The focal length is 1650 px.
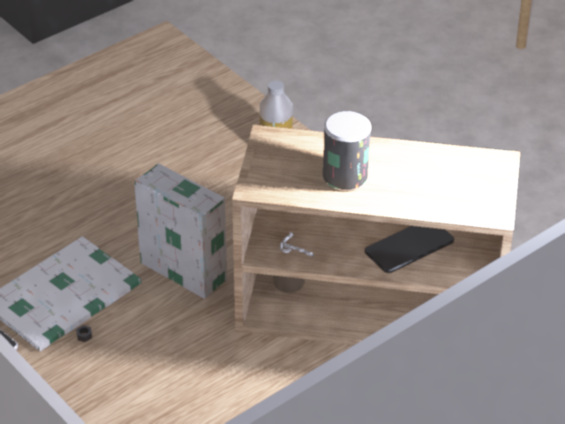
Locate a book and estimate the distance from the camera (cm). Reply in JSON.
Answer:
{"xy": [64, 292], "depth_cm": 289.1}

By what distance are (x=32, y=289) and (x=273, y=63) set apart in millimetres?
1698

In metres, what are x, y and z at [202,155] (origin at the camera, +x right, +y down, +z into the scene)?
(-0.155, -0.109, 3.192)

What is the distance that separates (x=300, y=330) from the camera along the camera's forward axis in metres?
2.82

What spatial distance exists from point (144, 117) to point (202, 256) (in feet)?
1.77

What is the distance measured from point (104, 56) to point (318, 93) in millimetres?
1032

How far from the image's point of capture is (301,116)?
4.28 m

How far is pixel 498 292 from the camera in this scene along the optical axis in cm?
226.9

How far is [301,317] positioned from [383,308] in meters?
0.14

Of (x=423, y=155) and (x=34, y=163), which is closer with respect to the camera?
(x=423, y=155)

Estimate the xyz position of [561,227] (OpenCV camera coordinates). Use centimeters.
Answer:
(39.1, 2.2, 230.9)

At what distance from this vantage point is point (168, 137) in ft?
10.61

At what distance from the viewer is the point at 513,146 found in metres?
4.19

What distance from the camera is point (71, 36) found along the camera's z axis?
4.54 metres

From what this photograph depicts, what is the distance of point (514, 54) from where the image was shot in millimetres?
4487

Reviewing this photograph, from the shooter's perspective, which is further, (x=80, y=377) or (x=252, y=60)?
(x=252, y=60)

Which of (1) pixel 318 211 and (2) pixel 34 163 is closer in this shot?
(1) pixel 318 211

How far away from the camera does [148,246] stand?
291.8 centimetres
